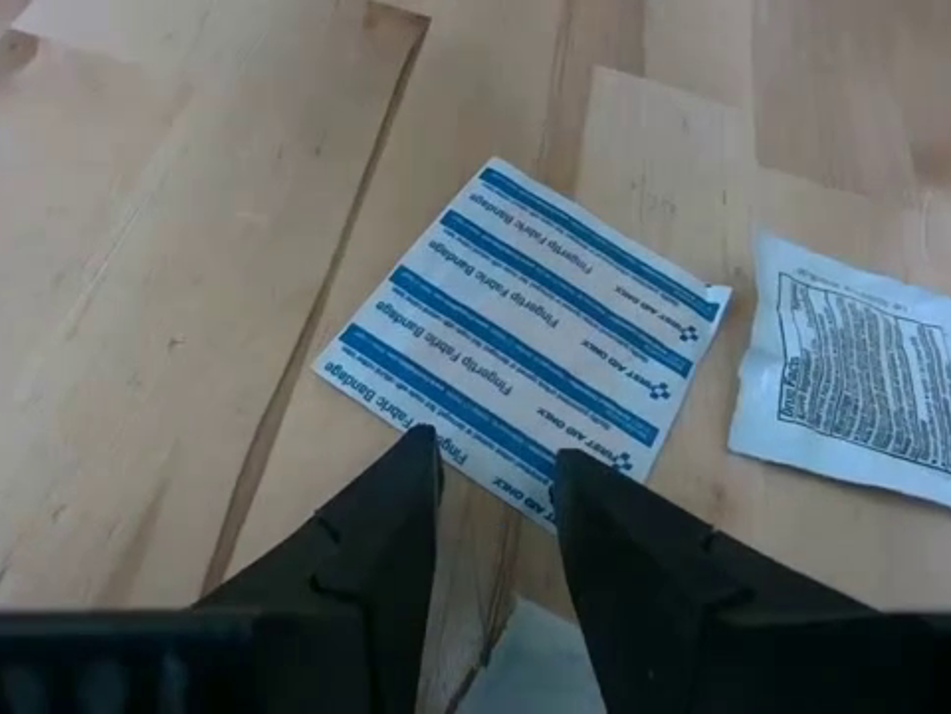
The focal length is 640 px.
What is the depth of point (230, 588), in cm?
6.2
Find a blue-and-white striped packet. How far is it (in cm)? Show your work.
Pixel: (526, 348)
Endpoints: (405, 254), (669, 429)
Span in pixels = sqrt((669 - 405)^2 + (429 - 254)^2) = 317 px
Physical span: about 6.8 cm
Depth = focal length * physical span / span in pixels = 640 * 6.8 / 317 = 13.7 cm
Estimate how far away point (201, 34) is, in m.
0.162
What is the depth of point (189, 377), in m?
0.125
